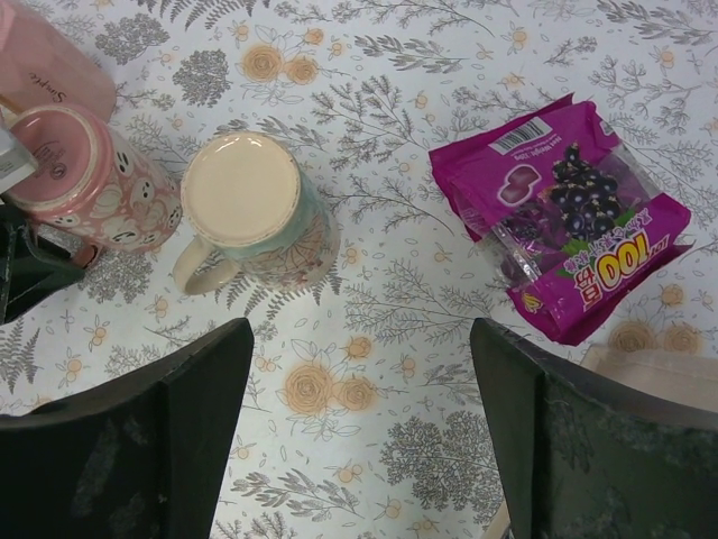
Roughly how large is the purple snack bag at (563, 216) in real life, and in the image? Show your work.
Real size ≈ 16.2 cm
Edge pixels: (489, 131), (629, 290)
Apparent size = √((629 - 489)² + (290 - 131)²) = 212 px
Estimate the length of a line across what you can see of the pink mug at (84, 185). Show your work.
Real size ≈ 7.9 cm
Edge pixels: (48, 225), (126, 142)
Apparent size = √((126 - 48)² + (225 - 142)²) = 114 px
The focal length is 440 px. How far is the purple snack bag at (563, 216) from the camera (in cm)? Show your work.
Distance from the camera = focal length · real size / apparent size = 440 · 16.2 / 212 = 33.6 cm
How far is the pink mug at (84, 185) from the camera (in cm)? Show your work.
Distance from the camera = focal length · real size / apparent size = 440 · 7.9 / 114 = 30.5 cm
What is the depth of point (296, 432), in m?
0.373
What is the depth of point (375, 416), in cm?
37.3
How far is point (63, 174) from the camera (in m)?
0.295
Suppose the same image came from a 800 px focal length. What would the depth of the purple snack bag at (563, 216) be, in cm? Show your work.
Distance from the camera = focal length · real size / apparent size = 800 · 16.2 / 212 = 61.1 cm
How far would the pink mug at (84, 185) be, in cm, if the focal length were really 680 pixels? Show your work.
Distance from the camera = focal length · real size / apparent size = 680 · 7.9 / 114 = 47.1 cm
